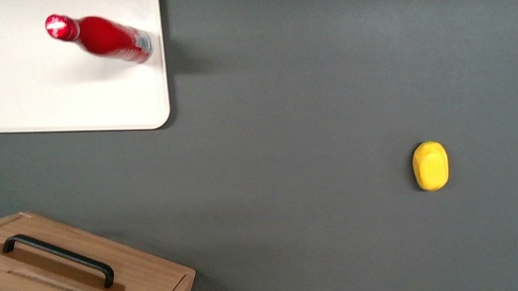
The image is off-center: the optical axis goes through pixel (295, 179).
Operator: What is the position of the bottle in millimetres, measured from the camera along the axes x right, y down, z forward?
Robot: (-245, -179, 453)
